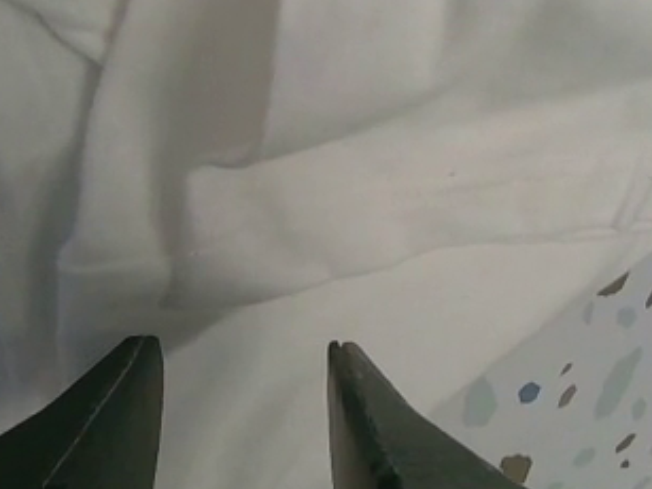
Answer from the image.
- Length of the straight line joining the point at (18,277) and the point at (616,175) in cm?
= 14.1
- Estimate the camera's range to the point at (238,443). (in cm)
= 17.3
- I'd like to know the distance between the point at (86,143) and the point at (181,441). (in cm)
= 6.4
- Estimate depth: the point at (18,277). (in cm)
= 14.4
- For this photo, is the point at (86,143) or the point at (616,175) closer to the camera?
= point at (86,143)
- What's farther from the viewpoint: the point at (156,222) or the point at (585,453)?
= point at (585,453)
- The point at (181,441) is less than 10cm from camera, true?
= No
